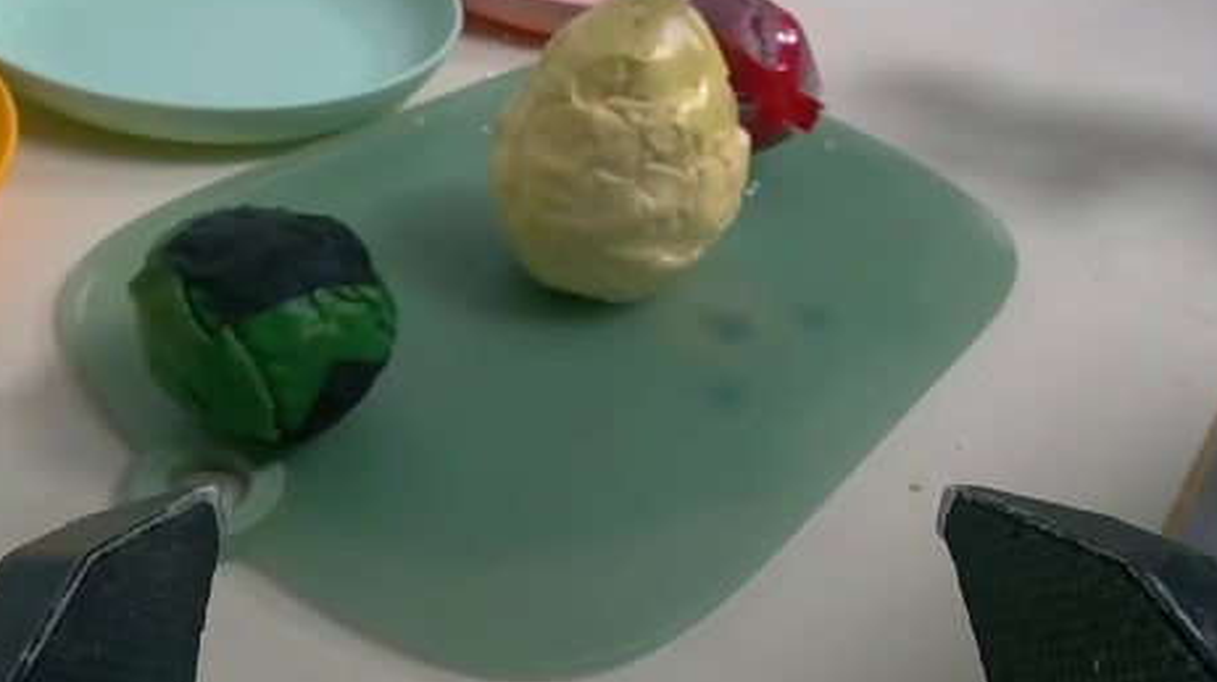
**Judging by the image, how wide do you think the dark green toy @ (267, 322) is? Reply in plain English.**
0.052 meters, roughly.

